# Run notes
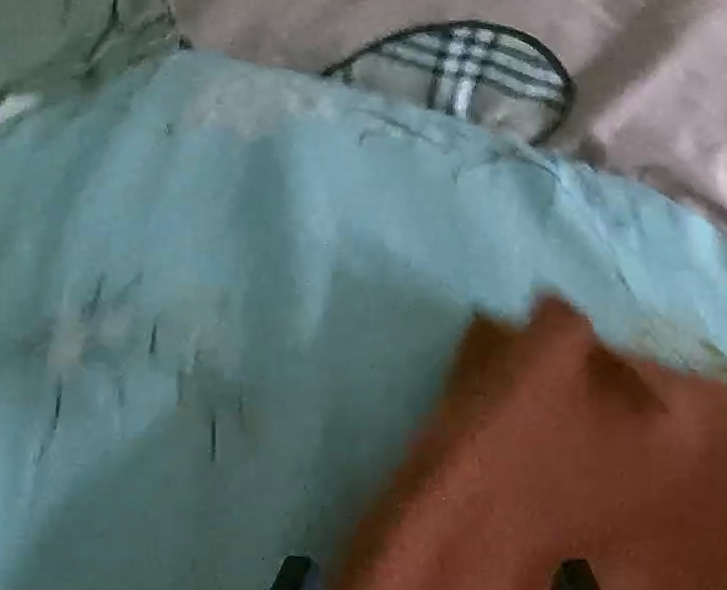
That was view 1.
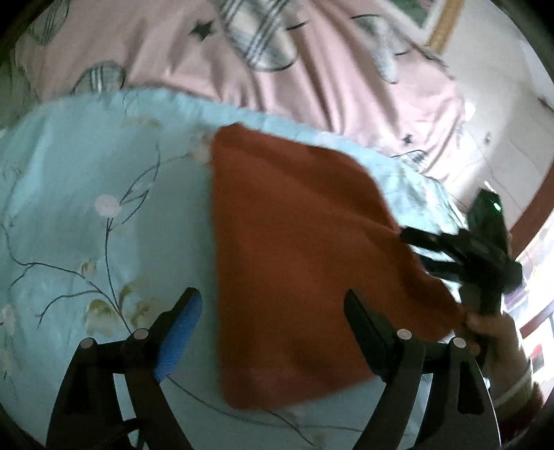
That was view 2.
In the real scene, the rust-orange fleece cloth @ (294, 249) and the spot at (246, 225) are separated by 0.049 m, point to point.
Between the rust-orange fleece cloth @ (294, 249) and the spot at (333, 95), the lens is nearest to the rust-orange fleece cloth @ (294, 249).
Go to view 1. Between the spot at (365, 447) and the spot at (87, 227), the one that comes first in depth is the spot at (365, 447).
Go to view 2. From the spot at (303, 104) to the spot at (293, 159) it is 0.200 m.
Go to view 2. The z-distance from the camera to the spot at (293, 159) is 0.267 m.
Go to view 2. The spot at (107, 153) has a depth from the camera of 0.196 m.
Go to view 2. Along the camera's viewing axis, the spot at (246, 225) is 0.193 m out.
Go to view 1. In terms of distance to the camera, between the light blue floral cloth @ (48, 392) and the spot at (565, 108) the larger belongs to the spot at (565, 108).
